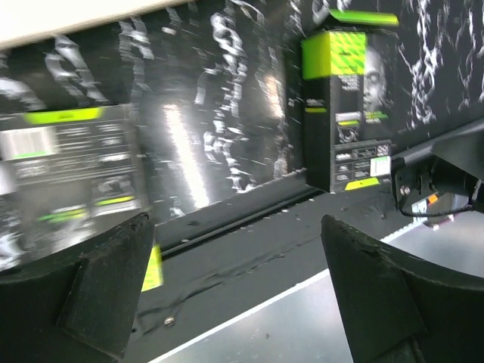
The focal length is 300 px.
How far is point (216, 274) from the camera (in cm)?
37.7
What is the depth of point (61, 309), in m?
0.072
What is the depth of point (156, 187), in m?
0.330
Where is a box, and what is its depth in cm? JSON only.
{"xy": [350, 56], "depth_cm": 32.7}
